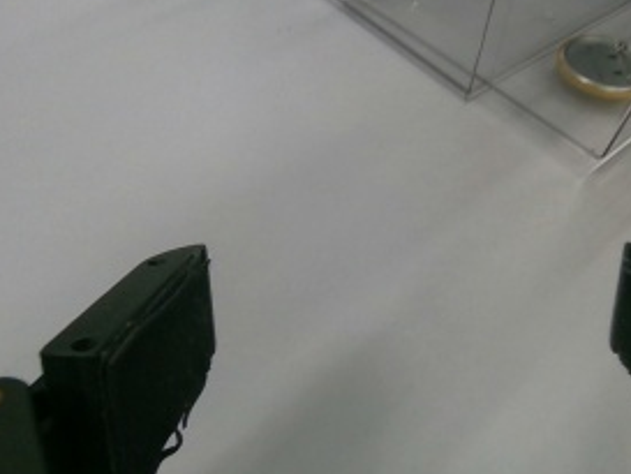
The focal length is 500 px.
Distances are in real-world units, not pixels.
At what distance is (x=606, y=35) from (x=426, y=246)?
0.559 ft

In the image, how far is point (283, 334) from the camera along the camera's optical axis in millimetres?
163

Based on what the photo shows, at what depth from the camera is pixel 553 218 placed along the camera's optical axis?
0.184 meters

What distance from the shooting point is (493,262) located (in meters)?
0.174

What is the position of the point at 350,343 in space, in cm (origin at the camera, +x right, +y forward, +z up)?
(1.1, 15.9, -3.4)

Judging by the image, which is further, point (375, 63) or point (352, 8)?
point (352, 8)

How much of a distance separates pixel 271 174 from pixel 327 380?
87mm

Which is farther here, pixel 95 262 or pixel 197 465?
pixel 95 262

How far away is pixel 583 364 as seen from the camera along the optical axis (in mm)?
151

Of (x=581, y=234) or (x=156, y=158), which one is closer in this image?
(x=581, y=234)

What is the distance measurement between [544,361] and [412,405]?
0.045m

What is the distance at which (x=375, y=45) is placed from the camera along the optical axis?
0.818ft

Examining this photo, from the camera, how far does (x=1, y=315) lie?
17.1 centimetres

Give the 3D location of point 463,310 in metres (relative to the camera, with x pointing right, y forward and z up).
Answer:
(0.050, 0.164, -0.025)

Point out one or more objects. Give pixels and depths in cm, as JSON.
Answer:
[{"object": "small round gold-rimmed watch", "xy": [599, 68], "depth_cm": 22.6}]

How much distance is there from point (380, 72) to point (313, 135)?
52 mm

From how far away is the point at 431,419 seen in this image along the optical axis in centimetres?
14.4

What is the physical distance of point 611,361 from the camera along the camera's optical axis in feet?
0.495
